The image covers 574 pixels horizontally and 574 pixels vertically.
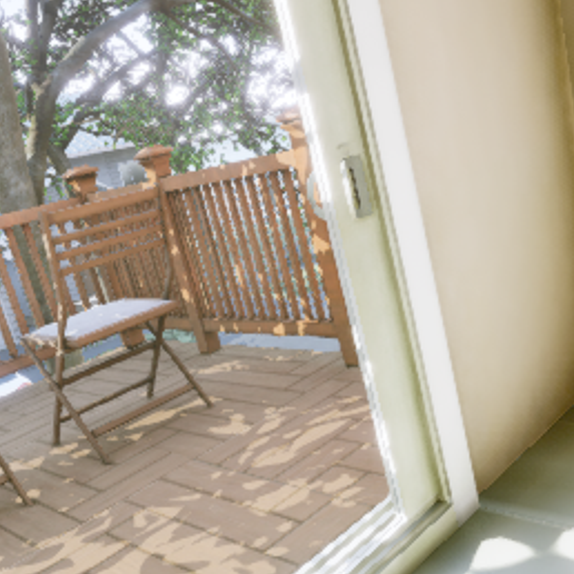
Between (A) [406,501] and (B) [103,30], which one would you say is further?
(B) [103,30]

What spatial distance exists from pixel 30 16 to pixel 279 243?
1805 centimetres

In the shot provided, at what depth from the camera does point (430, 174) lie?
1.68 m

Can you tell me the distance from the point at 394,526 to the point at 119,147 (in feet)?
114

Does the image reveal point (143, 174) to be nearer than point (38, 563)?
No

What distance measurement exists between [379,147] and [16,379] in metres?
17.8

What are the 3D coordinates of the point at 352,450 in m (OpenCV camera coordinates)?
(0.22, 0.53, 2.27)

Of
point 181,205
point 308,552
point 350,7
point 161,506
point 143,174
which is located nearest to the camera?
point 350,7

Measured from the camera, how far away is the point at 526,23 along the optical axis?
6.51 feet

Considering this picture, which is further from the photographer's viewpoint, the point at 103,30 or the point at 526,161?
the point at 103,30

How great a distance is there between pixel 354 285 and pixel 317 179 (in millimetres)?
234

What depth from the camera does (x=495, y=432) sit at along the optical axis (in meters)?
1.86

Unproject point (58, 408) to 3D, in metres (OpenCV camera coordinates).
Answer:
(-0.89, 0.49, 2.92)

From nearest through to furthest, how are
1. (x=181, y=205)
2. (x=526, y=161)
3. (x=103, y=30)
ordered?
(x=526, y=161), (x=181, y=205), (x=103, y=30)

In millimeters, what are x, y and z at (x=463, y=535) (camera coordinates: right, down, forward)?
(430, 599, 1652)

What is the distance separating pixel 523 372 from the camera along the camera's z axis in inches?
77.1

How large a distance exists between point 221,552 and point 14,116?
820 cm

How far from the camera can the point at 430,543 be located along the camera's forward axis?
63.6 inches

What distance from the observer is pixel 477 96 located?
1.82 meters

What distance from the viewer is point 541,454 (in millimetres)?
1915

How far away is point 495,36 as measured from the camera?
188 centimetres

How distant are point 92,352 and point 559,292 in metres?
22.0

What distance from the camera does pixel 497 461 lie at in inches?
73.3
